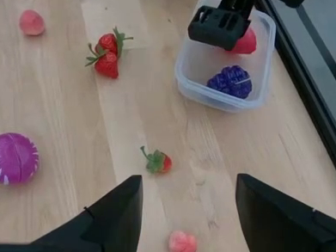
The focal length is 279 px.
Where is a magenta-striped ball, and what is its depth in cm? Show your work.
Pixel: (10, 157)
Edges: (9, 133), (9, 183)
Size in the image = 183 − 133 = 50 px
Physical size ≈ 5.3 cm
Depth = focal length × physical size / size in the image = 279 × 5.3 / 50 = 29.6 cm
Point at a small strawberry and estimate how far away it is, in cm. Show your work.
Pixel: (158, 162)
Edges: (146, 159), (170, 159)
Size in the image = 170 − 146 = 24 px
Physical size ≈ 2.9 cm
Depth = focal length × physical size / size in the image = 279 × 2.9 / 24 = 33.7 cm
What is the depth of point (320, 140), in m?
0.400
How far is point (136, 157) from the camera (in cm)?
34.4
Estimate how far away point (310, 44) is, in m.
1.743
